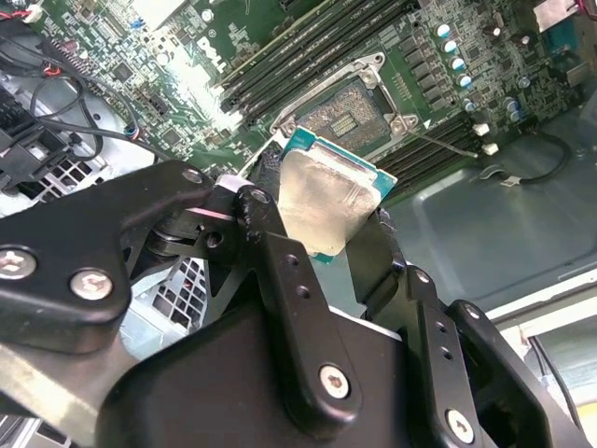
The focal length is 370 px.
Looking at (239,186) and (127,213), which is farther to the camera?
(239,186)

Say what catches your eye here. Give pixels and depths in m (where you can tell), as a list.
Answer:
- cpu [322,196]: 0.145 m
- thin lever [451,147]

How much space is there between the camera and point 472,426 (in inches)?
2.68

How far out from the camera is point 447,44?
0.832ft

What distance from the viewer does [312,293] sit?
3.16 inches

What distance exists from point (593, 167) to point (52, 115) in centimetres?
38.7

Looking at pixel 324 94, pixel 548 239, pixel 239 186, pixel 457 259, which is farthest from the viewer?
pixel 324 94

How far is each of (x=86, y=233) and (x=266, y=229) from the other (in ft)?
0.14

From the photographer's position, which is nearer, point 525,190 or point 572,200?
point 572,200

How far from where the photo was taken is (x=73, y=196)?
0.247 feet

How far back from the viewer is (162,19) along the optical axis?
249 mm

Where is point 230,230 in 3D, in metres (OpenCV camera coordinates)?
(-0.019, 0.002, 0.108)

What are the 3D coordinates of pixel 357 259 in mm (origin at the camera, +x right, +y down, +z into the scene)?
(24, 15, 146)

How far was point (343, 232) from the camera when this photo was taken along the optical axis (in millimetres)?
156

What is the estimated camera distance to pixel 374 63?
0.27 metres

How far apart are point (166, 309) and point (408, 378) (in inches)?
11.23

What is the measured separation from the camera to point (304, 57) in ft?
0.87
